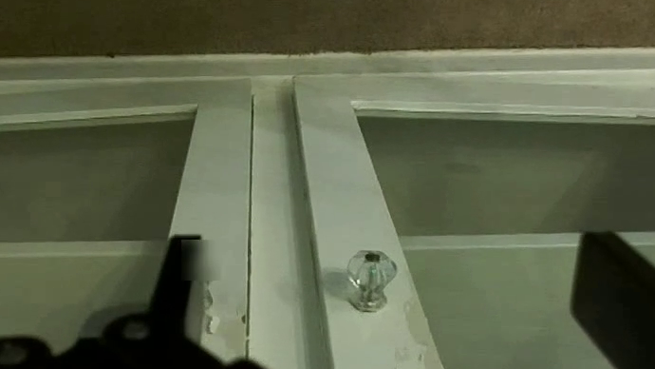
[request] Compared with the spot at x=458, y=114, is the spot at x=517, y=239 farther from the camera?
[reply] No
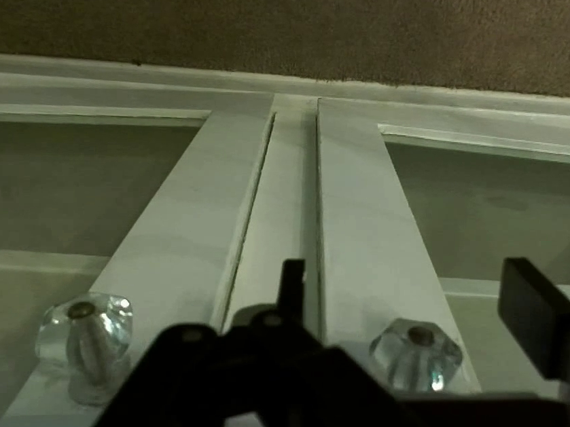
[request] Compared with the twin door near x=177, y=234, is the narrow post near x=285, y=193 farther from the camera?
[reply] Yes
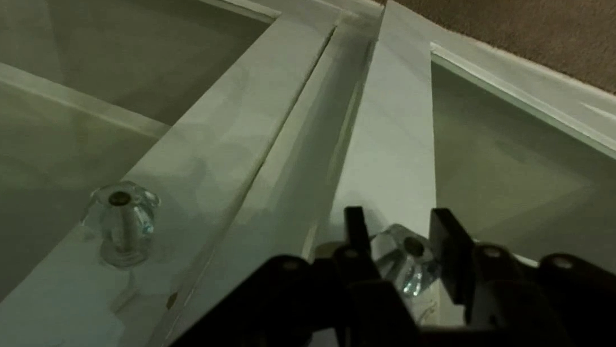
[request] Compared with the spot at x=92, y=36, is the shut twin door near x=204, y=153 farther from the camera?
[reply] No
